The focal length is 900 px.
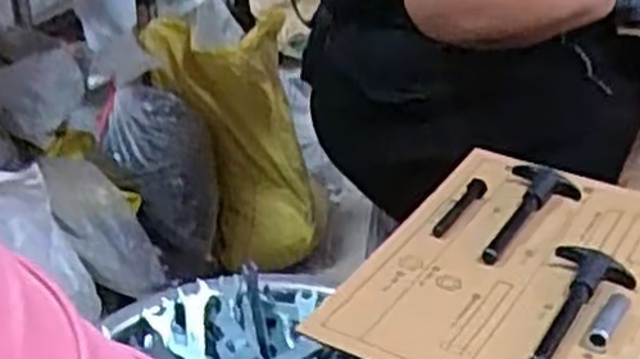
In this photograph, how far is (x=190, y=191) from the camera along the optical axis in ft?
5.928

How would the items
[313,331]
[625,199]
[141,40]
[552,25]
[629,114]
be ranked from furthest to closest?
[141,40]
[629,114]
[552,25]
[625,199]
[313,331]

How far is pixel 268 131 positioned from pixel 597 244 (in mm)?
1395

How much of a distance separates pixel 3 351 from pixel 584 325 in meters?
0.449

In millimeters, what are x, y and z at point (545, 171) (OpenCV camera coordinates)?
(191, -7, 766)

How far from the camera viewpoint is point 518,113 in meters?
1.058

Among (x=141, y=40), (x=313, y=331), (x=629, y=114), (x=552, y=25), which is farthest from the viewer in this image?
(x=141, y=40)

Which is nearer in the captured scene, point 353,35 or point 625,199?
point 625,199

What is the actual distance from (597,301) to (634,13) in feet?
1.907

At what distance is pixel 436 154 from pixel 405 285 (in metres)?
0.476

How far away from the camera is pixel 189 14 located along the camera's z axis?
6.237 feet

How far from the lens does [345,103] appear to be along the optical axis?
1.164 metres

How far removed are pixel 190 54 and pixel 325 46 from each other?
782mm

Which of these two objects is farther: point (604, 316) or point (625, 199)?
point (625, 199)

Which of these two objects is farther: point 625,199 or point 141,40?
point 141,40

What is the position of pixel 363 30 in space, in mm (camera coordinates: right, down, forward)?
(55, -186, 1149)

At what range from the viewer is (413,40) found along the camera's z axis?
3.499 feet

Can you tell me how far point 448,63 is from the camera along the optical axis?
104.3cm

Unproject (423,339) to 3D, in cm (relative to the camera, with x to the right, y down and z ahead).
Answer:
(6.7, 10.3, 57.4)

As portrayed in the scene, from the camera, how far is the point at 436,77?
1050 mm

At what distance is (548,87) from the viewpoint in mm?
1057

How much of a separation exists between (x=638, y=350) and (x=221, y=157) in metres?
1.593

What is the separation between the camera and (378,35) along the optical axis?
1.115m
